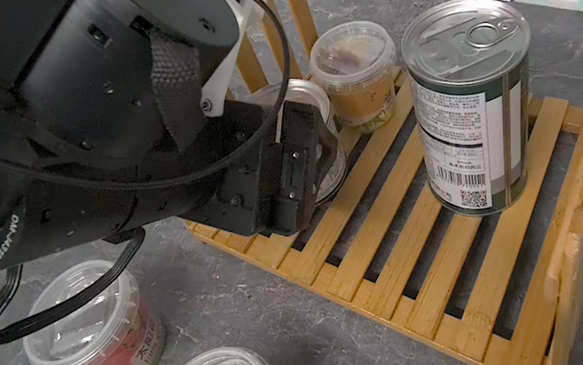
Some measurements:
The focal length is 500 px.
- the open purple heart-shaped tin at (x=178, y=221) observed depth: no open purple heart-shaped tin in view
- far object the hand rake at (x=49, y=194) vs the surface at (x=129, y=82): no hand rake visible
